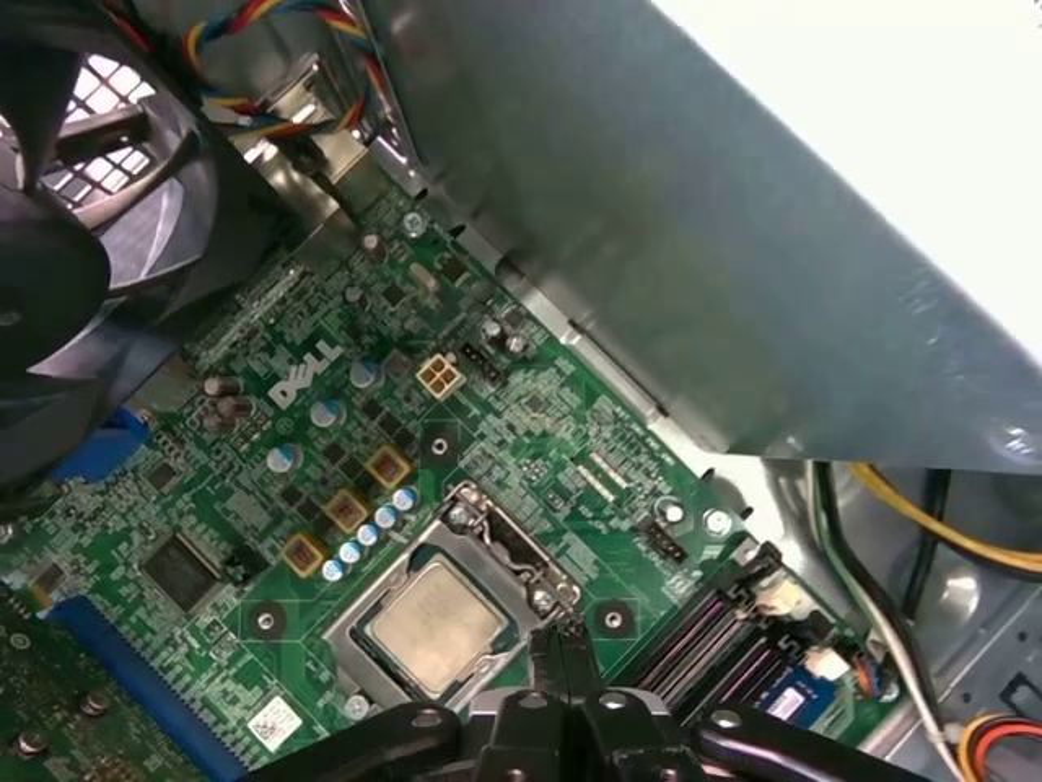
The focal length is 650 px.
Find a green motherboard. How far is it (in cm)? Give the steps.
Location: (370, 382)
Opposite edges: (198, 716), (561, 345)
Apparent span = sqrt((561 - 198)^2 + (716 - 345)^2) = 519 px
Real span ≈ 16.0 cm
Distance = focal length * real span / apparent span = 650 * 16.0 / 519 = 20.0 cm
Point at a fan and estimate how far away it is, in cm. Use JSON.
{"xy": [70, 285], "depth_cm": 11.0}
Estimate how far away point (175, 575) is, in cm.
19.4
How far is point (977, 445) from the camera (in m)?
0.080
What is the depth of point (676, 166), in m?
0.085
